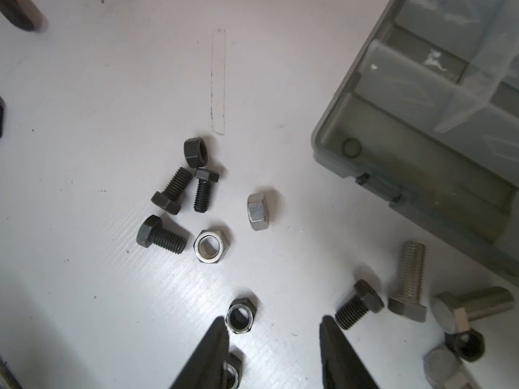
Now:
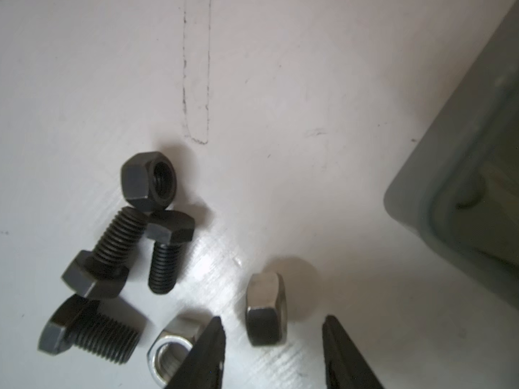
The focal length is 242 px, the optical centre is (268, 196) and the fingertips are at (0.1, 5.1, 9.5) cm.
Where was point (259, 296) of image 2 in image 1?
[253, 199]
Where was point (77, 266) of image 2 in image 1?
[159, 194]
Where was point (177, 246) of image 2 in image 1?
[211, 184]
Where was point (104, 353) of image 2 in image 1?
[169, 247]
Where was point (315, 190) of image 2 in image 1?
[281, 155]
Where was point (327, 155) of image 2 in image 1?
[286, 137]
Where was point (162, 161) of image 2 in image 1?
[202, 142]
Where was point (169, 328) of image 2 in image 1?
[205, 230]
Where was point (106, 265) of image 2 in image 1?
[173, 195]
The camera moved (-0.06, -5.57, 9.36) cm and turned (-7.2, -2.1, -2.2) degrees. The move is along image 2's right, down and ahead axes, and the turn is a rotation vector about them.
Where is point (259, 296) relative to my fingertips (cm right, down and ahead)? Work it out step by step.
Match in image 1: (253, 199)
Lens distortion: small
With the camera's turn undone = (253, 199) rotated by (7.2, 2.1, 2.2) degrees = (262, 168)
Parallax in y = 168 - 296 = -128 px
Pixels from centre = 168 - 196 = -28 px
Depth = (focal length · move down - pixels from centre · move ahead) / parallax = (242 · (-5.57) - (-28) · 9.36) / (-128) = (-1347.94 - (-262.08)) / (-128) = -1085.86 / (-128) = 8.5 cm
Right of the camera ≈ -0.3 cm
Down from the camera ≈ 3.3 cm
From the fingertips = (right, down, depth) - fingertips = (-0.3, 3.3, 8.5) - (0.1, 5.1, 9.5) = (-0.4, -1.8, -1.0) cm
Between the fingers? no
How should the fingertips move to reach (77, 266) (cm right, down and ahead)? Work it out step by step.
Match in image 1: (159, 194)
Lens distortion: small
With the camera's turn undone = (159, 194) rotated by (7.2, 2.1, 2.2) degrees = (169, 160)
Parallax in y = 160 - 266 = -106 px
Pixels from centre = 160 - 196 = -36 px
Depth = (focal length · move down - pixels from centre · move ahead) / parallax = (242 · (-5.57) - (-36) · 9.36) / (-106) = (-1347.94 - (-336.96)) / (-106) = -1010.98 / (-106) = 9.5 cm
Right of the camera ≈ -7.6 cm
Down from the camera ≈ 2.6 cm
From the fingertips = (right, down, depth) - fingertips = (-7.6, 2.6, 9.5) - (0.1, 5.1, 9.5) = (-7.7, -2.5, 0.0) cm
Between the fingers? no
